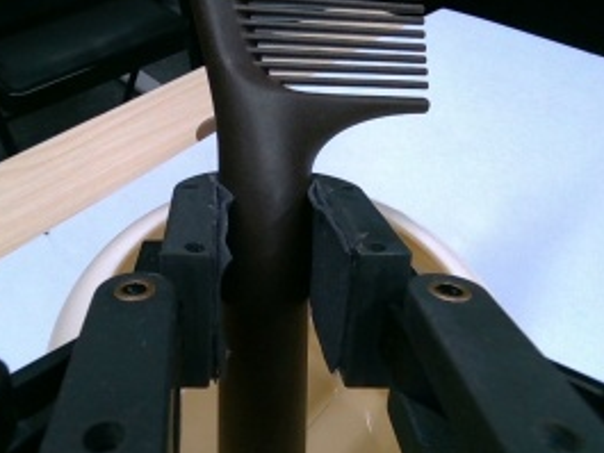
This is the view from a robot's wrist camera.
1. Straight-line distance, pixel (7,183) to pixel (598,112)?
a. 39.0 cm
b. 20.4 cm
a.
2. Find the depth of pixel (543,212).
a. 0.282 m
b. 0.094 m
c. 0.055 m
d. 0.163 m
a.
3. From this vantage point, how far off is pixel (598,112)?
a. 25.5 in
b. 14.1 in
b.
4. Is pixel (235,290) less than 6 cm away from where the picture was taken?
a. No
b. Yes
a.
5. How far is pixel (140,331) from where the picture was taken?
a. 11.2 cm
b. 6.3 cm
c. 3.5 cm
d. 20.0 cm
b.
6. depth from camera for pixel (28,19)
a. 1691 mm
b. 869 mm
b.
